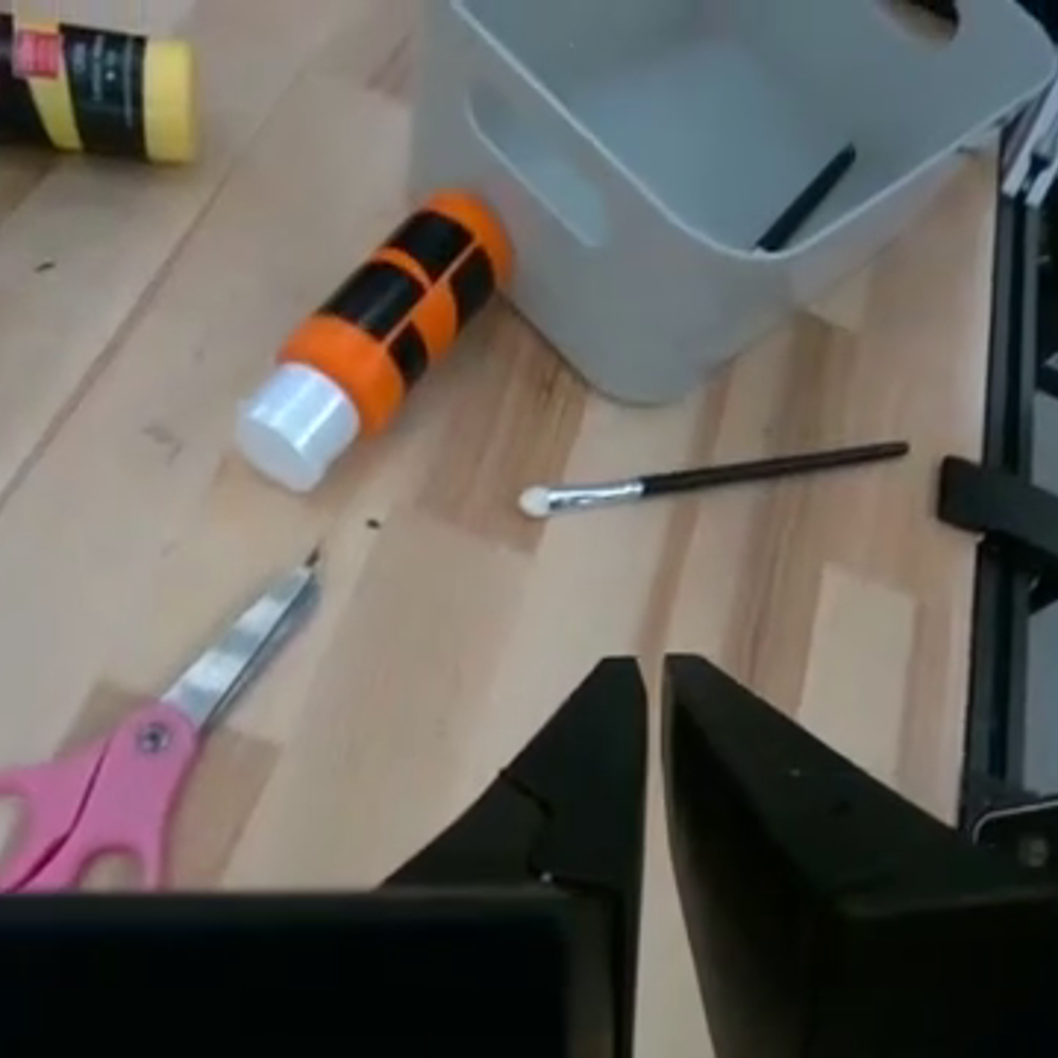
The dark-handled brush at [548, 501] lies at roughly 28.0 centimetres from the camera.
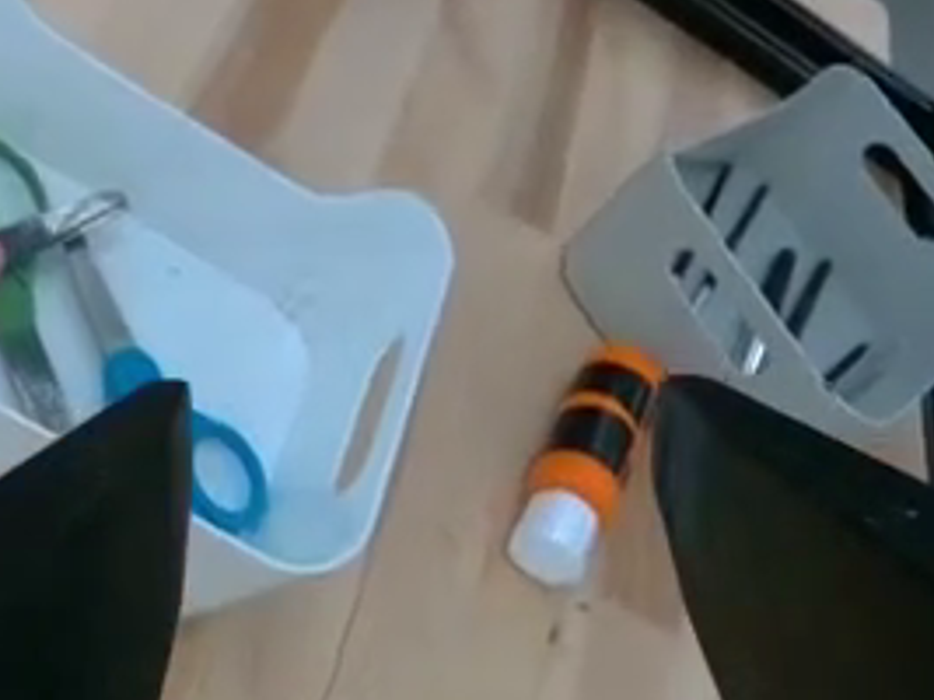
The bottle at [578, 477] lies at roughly 40.8 centimetres from the camera.
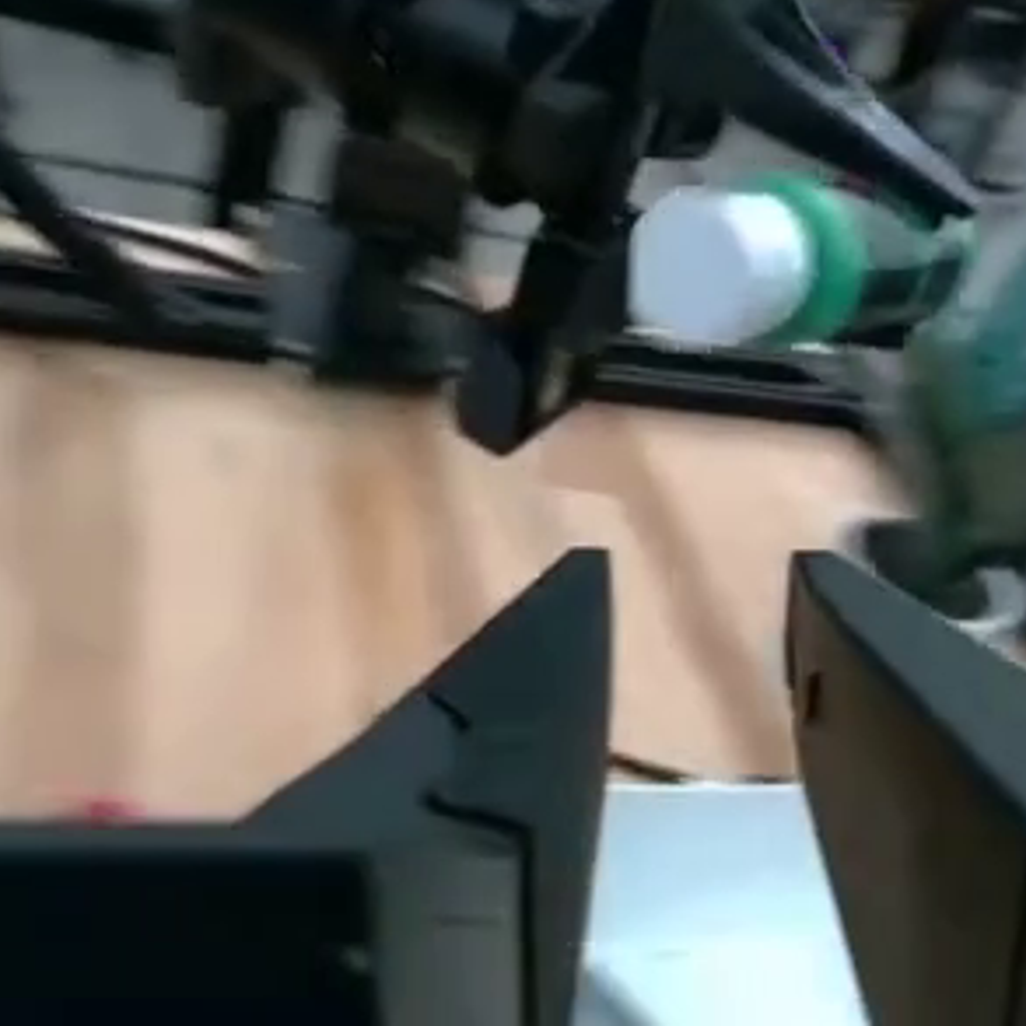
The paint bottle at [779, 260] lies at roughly 24.3 centimetres from the camera.
